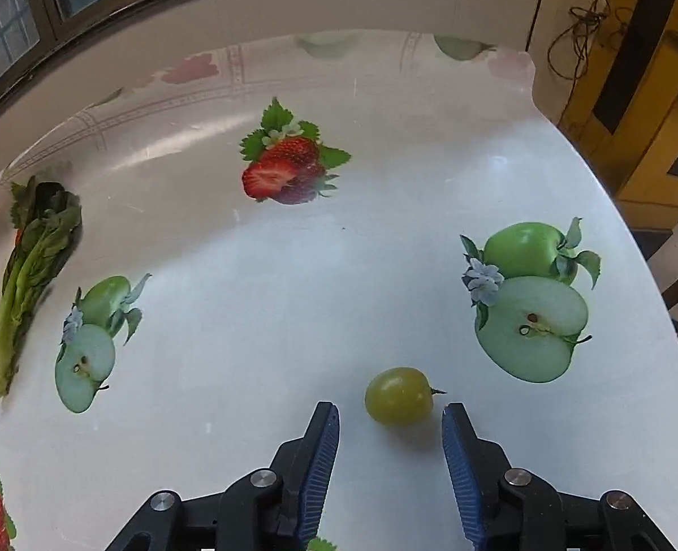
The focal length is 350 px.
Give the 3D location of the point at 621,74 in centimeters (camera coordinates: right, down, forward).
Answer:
(74.1, -61.4, 60.9)

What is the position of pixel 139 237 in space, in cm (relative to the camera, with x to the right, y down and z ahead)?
(-14.3, -3.1, 21.9)

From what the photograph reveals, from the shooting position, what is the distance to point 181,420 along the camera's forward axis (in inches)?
5.96

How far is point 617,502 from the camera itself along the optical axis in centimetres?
4.9

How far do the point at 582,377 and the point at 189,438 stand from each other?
195 millimetres

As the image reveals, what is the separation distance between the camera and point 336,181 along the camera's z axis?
0.724 feet

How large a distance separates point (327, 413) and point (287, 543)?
4.8cm

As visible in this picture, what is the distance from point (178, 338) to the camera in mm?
176

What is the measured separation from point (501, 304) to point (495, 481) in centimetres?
11.1

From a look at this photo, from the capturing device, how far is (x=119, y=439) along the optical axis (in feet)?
0.485

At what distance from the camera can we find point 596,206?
0.545 ft

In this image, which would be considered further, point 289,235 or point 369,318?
point 289,235

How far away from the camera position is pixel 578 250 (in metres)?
0.159

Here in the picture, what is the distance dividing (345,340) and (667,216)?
130.9 cm

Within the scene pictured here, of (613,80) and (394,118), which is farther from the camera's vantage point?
(613,80)

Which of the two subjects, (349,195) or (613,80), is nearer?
(349,195)

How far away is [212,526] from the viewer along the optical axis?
0.198ft
